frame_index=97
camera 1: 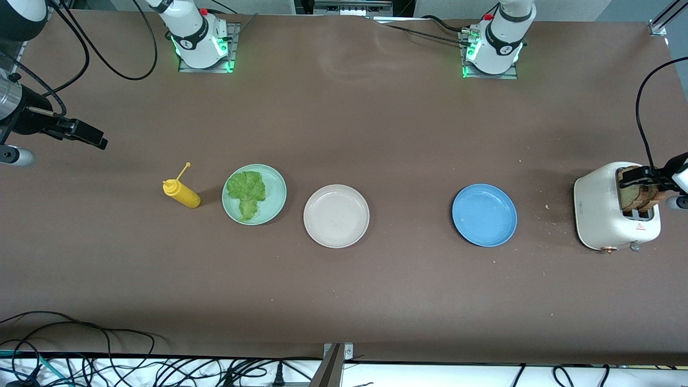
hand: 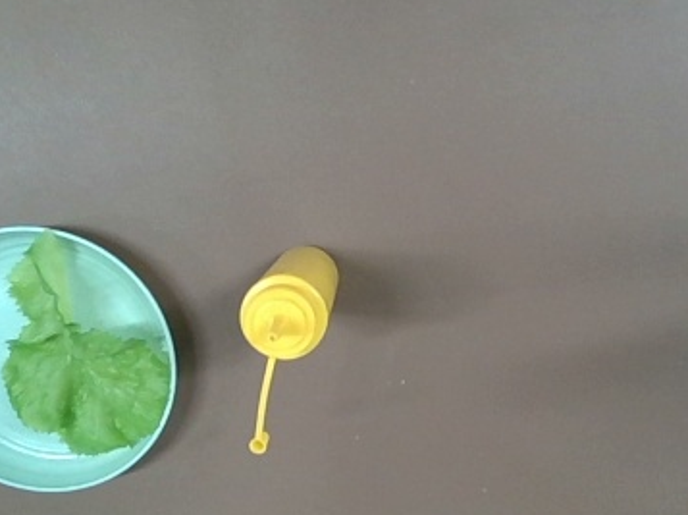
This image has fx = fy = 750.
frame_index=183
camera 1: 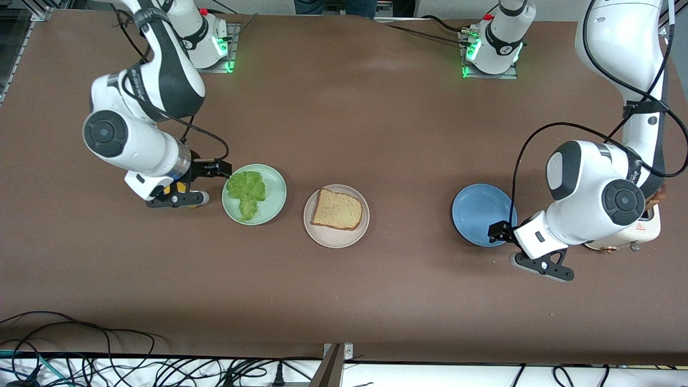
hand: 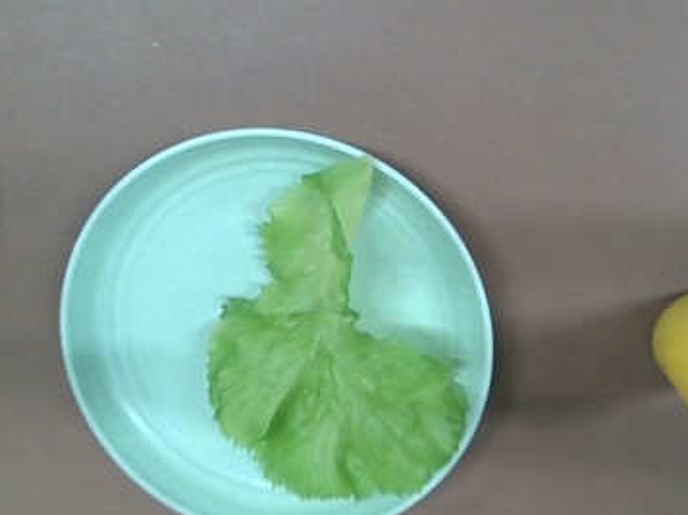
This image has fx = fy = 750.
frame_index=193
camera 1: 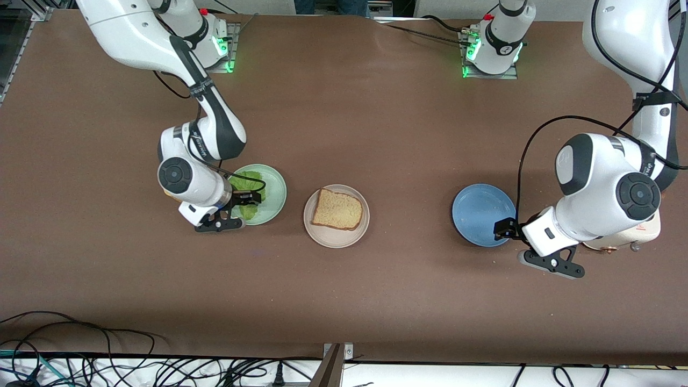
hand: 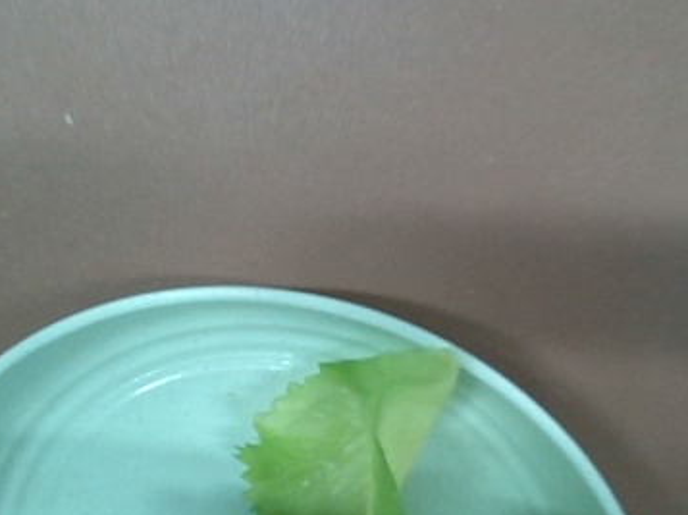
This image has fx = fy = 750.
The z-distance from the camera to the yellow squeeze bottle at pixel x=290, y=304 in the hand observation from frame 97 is 40.0cm.
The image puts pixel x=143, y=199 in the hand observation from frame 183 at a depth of 34.4cm.
